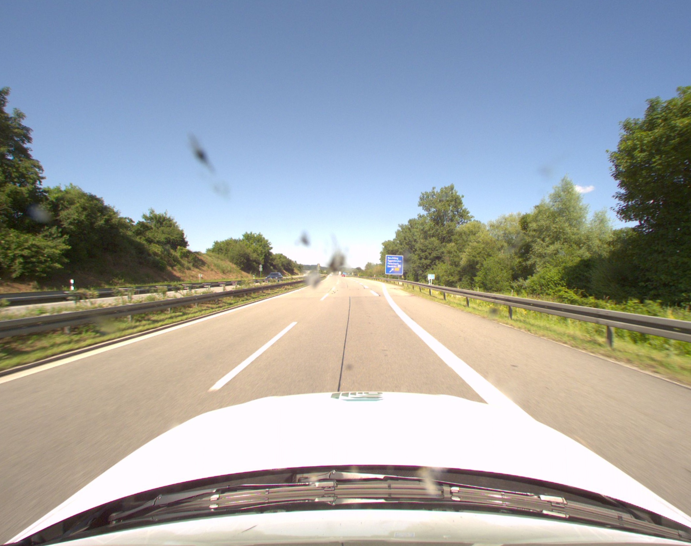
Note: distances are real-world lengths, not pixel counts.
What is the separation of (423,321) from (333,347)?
13.2 ft

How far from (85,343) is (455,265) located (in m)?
66.6

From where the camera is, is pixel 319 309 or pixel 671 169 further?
pixel 671 169

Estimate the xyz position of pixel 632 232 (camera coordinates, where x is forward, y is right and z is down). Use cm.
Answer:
(1951, 1805, -253)

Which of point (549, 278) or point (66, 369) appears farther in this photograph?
point (549, 278)

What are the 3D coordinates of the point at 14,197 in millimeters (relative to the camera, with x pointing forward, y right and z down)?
(25014, -25390, -5698)

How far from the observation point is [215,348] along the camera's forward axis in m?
6.98

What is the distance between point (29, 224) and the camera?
87.0ft

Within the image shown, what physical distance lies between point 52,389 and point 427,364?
5.60m

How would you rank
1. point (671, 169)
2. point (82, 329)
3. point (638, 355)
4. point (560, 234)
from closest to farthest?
point (638, 355), point (82, 329), point (671, 169), point (560, 234)

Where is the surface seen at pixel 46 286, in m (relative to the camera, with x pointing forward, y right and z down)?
(24.71, -22.71, 0.98)

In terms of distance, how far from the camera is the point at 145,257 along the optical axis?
41.9m

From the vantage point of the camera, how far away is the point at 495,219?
5714 cm

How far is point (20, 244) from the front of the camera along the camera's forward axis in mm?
23331

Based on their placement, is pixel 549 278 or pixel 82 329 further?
pixel 549 278

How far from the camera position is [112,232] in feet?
115

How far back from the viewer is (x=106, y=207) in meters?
36.3

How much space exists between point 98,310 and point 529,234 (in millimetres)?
38118

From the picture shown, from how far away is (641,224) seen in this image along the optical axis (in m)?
18.7

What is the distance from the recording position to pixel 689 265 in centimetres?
1594

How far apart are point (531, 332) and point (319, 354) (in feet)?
17.7

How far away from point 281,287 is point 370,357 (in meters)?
26.4

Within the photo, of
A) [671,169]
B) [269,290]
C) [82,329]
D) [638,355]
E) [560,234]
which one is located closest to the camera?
[638,355]
